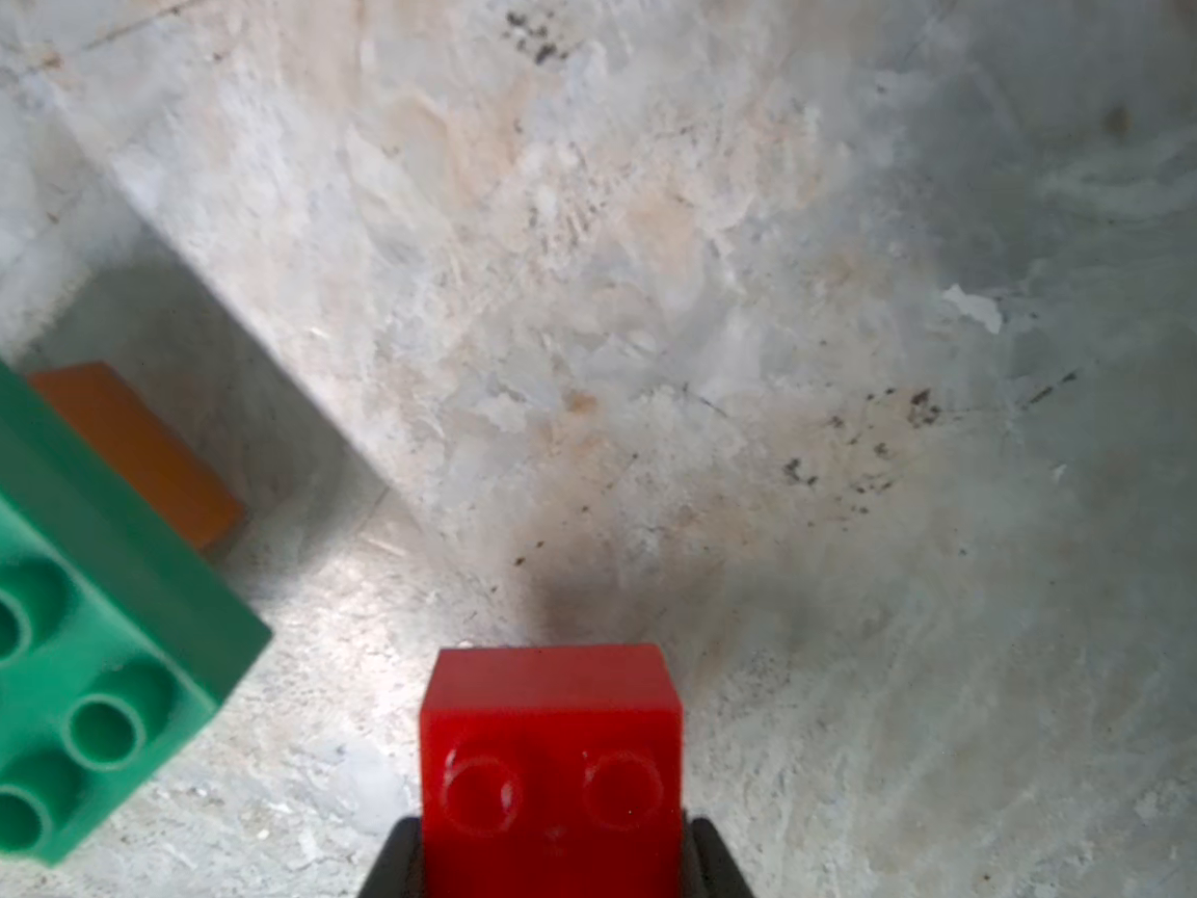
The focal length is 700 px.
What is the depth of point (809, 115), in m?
0.11
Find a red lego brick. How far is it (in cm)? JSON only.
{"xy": [550, 728], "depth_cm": 8.2}
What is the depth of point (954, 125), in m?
0.11
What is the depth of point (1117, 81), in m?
0.11
